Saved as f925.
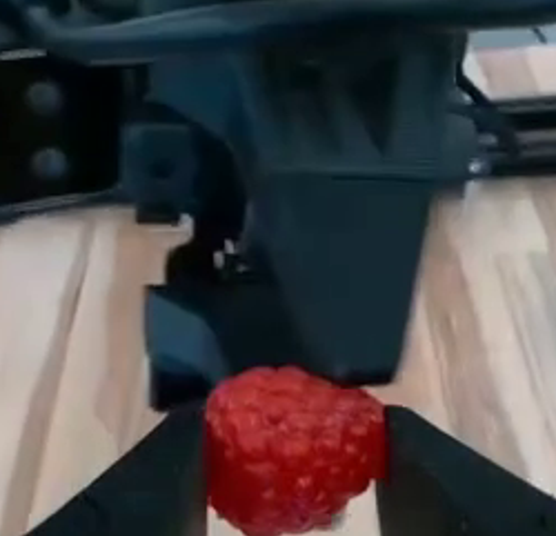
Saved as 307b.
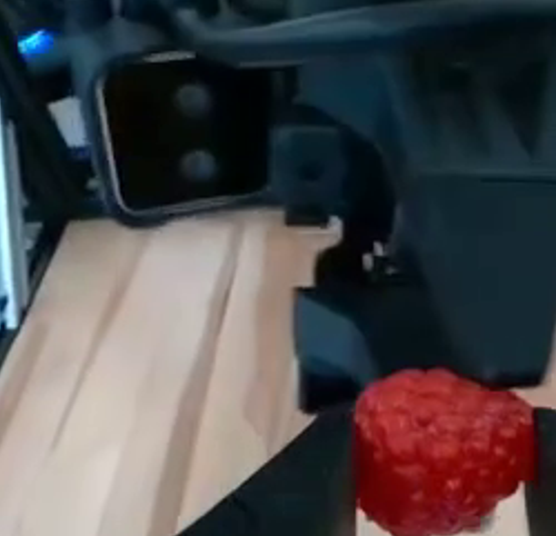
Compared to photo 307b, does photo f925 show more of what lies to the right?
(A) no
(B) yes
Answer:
(B)
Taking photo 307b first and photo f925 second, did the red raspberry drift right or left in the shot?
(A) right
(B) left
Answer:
(B)
